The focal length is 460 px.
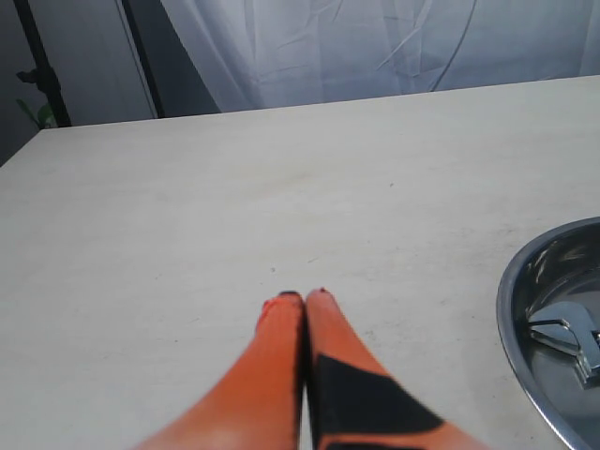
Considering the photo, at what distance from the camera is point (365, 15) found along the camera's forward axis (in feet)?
2.492

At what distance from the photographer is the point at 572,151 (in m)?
0.525

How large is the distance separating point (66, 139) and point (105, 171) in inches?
5.92

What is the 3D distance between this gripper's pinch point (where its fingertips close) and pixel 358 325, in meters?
0.242

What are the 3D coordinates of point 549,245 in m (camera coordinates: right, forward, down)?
(0.183, 0.339, 0.030)

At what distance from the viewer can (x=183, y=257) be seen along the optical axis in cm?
43.0

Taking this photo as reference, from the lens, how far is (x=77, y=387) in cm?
32.1

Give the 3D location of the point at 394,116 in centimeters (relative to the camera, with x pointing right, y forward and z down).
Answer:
(13.4, 64.4, -12.2)

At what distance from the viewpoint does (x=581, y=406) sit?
278mm

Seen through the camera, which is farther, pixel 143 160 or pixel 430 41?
pixel 430 41

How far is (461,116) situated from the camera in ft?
2.036

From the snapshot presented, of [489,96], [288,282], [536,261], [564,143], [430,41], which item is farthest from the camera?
[430,41]

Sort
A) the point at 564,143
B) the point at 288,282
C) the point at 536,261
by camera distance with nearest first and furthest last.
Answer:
the point at 536,261, the point at 288,282, the point at 564,143

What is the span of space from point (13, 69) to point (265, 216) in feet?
2.617

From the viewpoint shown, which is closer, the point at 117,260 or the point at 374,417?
the point at 374,417

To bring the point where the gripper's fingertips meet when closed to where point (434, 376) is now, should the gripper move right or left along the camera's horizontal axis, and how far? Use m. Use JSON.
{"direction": "right", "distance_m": 0.087}

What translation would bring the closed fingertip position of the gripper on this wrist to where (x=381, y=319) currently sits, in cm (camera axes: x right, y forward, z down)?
(6.1, 22.8, 5.5)

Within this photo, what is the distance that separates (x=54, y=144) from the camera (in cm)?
67.6

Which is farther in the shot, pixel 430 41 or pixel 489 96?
pixel 430 41

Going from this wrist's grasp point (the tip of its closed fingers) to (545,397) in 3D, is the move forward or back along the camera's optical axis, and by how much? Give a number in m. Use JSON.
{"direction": "forward", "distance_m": 0.127}

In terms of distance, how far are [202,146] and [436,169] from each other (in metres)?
0.308

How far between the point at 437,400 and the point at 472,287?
0.109 meters

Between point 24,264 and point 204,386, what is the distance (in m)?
0.239

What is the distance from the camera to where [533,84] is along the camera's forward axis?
0.686 m

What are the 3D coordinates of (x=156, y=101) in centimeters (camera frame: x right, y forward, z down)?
(-29.9, 97.5, -21.6)

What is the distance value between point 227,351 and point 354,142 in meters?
0.338

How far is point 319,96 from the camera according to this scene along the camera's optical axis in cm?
83.5
